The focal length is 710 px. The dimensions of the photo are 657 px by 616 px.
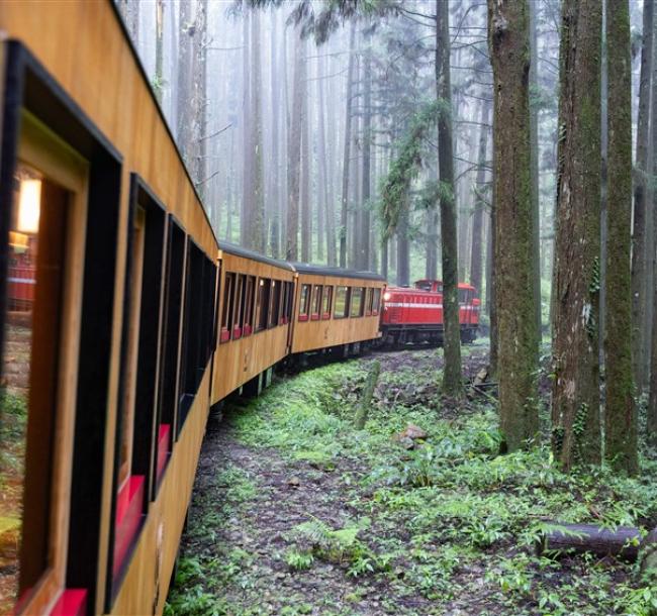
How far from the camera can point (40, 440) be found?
165 cm

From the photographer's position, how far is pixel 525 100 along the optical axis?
9195 mm

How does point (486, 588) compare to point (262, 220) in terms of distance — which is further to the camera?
point (262, 220)

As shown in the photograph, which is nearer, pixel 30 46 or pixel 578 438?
pixel 30 46

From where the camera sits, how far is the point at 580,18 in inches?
315

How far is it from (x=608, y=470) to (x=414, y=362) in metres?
14.8

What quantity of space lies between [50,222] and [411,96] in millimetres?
34260

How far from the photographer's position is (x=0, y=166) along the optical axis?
1032mm

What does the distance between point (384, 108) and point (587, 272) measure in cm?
3144

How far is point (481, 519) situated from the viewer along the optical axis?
6.89m

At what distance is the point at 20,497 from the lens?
1.68 meters

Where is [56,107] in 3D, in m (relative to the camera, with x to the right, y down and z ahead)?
(-0.50, -0.37, 1.31)

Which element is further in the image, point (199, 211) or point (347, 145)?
point (347, 145)

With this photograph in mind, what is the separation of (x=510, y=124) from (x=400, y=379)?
10276 mm

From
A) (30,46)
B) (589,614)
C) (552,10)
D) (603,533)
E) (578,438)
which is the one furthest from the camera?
(552,10)

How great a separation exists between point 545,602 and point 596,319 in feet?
12.2

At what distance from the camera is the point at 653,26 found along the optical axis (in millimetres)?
17828

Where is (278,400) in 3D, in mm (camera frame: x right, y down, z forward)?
(-1034, 1912, 14719)

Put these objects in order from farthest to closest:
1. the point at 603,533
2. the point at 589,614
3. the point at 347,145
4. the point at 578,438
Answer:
the point at 347,145 > the point at 578,438 > the point at 603,533 > the point at 589,614

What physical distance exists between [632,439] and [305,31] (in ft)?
42.4

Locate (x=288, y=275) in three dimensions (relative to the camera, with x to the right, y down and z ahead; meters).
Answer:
(-0.94, -0.77, 16.78)

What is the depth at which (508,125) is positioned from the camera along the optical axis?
9.19m

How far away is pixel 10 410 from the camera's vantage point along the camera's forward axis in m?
1.58
